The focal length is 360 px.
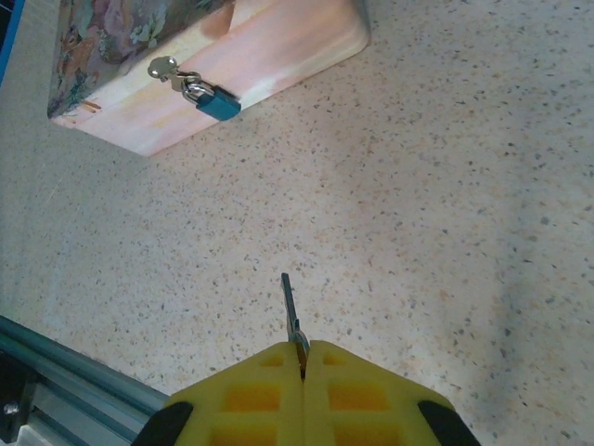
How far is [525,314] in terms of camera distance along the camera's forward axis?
174 millimetres

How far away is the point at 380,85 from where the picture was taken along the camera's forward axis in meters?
0.24

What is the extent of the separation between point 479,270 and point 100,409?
1.073 ft

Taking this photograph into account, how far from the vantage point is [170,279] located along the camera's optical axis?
30.3cm

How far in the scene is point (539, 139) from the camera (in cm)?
18.5

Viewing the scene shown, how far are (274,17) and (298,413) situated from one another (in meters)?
0.22

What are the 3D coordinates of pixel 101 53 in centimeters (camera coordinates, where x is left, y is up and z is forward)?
(14.4, 12.7, 26.3)

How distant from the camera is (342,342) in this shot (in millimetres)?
217

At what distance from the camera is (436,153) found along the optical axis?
0.693ft

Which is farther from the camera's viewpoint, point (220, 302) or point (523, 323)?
point (220, 302)

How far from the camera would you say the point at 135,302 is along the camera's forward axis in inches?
12.58

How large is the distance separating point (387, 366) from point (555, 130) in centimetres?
15.1

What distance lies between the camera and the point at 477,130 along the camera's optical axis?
0.662 ft

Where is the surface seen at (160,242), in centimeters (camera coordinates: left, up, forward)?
(12.1, -1.3, 31.8)

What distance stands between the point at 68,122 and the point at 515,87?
0.31m

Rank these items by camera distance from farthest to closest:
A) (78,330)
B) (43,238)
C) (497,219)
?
1. (43,238)
2. (78,330)
3. (497,219)

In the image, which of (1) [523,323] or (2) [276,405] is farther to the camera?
(1) [523,323]

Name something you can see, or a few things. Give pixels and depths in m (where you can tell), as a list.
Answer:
- padlock (215, 99): 0.262 m
- pink tin (278, 51): 0.239 m
- bare table (436, 232): 0.202 m
- key (291, 302)
